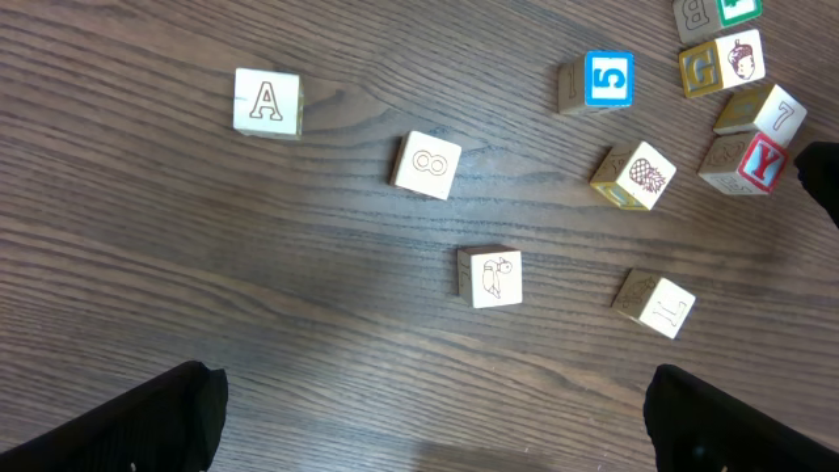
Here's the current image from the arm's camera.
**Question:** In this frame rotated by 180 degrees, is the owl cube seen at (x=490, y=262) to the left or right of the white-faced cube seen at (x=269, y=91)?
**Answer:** left

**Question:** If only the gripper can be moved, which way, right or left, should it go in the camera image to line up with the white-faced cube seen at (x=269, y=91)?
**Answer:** left

